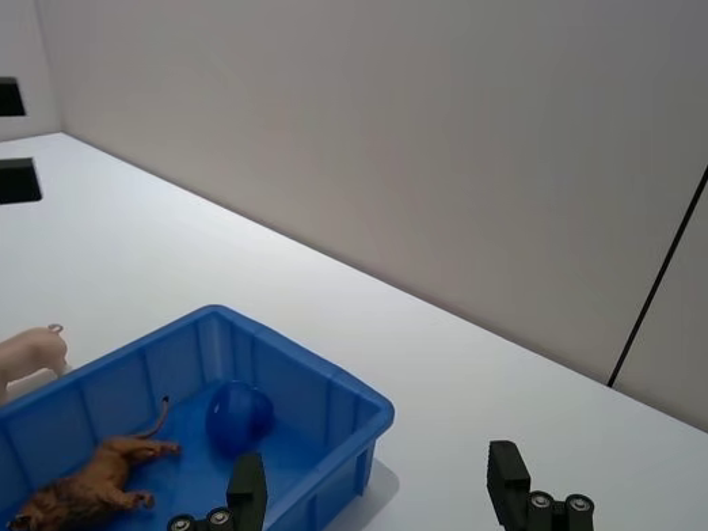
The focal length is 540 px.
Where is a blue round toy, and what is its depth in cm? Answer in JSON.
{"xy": [238, 410], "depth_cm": 37.7}
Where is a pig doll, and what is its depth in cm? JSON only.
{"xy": [15, 359], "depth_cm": 38.6}
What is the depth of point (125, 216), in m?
0.675
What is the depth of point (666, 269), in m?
0.426
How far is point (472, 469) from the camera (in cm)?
39.4
